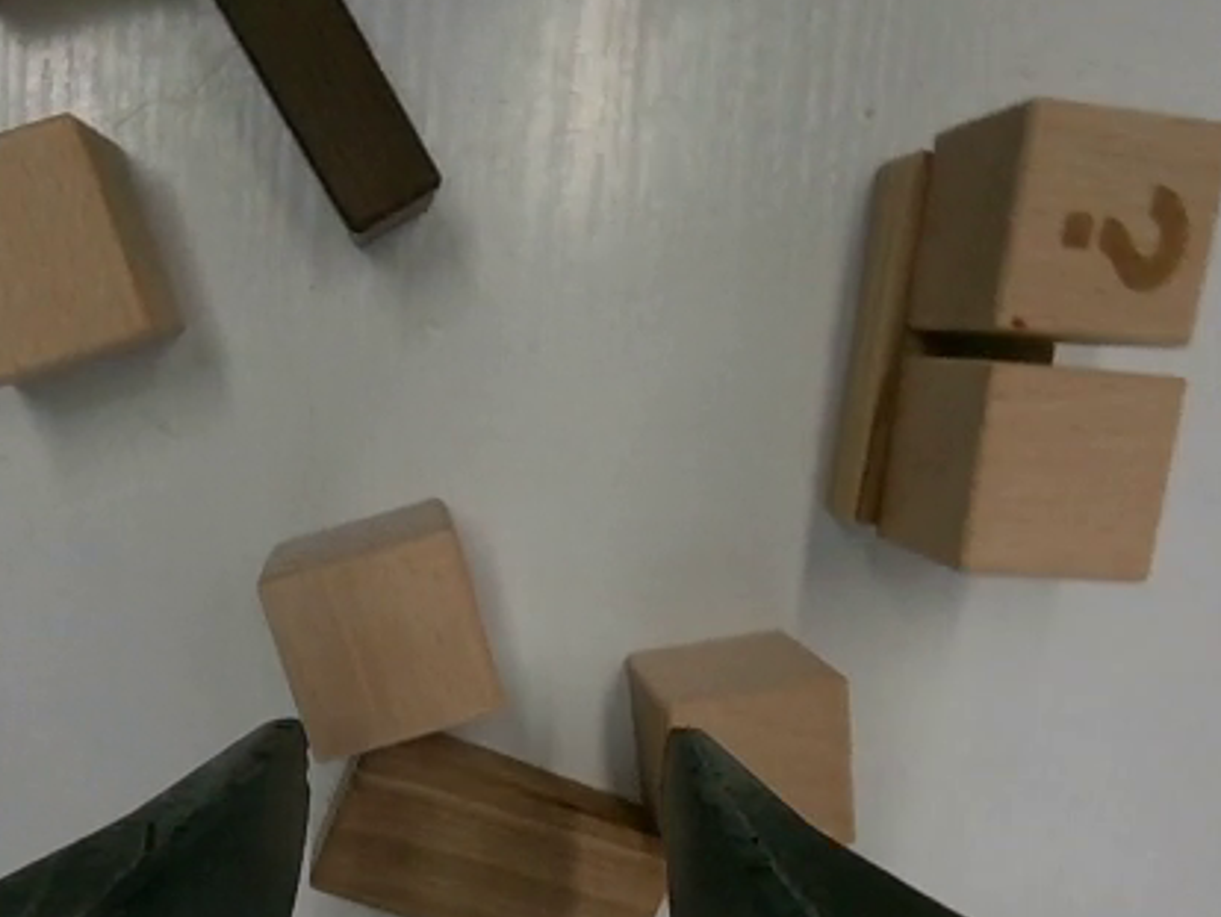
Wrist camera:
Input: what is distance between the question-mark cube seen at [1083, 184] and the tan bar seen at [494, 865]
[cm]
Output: Approximately 13.6cm
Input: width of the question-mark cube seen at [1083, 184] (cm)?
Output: Approximately 3.9cm
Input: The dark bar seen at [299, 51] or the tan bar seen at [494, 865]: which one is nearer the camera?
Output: The dark bar
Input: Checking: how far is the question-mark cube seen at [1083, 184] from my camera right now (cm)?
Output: Approximately 15.2cm
